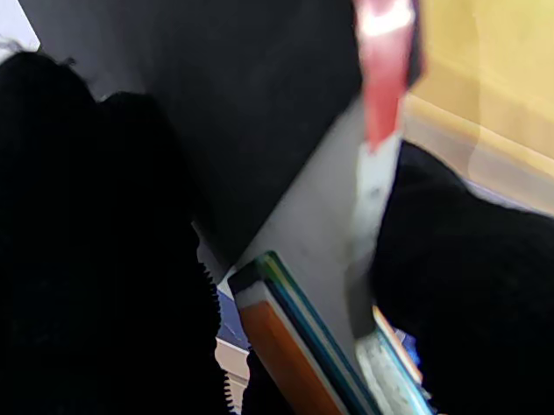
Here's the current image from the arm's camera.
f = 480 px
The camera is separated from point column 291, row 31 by 6.7 cm.
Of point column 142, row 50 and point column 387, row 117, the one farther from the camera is point column 142, row 50.
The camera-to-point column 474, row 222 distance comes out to 7.5 cm.
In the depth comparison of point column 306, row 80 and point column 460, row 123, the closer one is point column 306, row 80.
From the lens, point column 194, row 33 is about 8.2 cm away.
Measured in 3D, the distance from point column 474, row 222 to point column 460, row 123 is 56.7 cm.
